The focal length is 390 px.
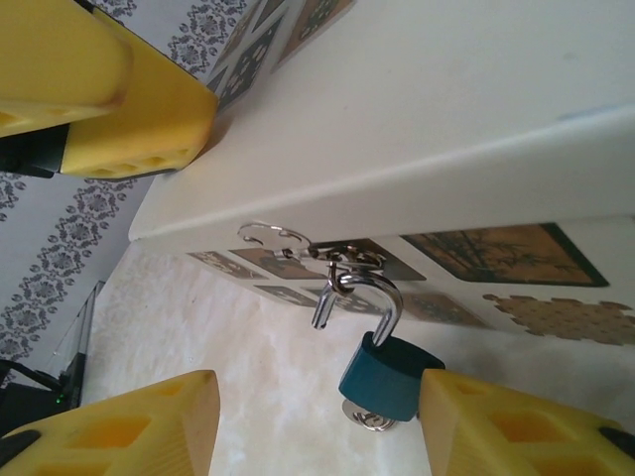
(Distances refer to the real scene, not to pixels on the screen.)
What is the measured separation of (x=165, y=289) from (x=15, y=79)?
0.327m

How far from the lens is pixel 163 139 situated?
122 millimetres

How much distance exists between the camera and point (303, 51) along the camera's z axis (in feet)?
0.325

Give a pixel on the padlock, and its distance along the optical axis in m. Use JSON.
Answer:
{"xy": [389, 377], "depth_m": 0.102}

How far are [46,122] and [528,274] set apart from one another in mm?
107

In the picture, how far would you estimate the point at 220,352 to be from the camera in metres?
0.237

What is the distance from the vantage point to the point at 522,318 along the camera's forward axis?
0.097m

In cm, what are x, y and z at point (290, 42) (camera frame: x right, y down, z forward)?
(-0.8, -5.8, 11.2)

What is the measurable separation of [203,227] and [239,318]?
143mm

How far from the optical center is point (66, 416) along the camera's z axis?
69mm

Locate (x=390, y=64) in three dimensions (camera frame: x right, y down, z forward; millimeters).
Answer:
(12, -29, 64)

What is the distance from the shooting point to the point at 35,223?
2.069ft

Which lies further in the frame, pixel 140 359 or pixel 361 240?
pixel 140 359

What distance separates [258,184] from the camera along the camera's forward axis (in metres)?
0.085

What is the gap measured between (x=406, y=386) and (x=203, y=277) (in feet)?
0.800

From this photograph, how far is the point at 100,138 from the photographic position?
0.421 ft

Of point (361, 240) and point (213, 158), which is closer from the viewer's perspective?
point (361, 240)
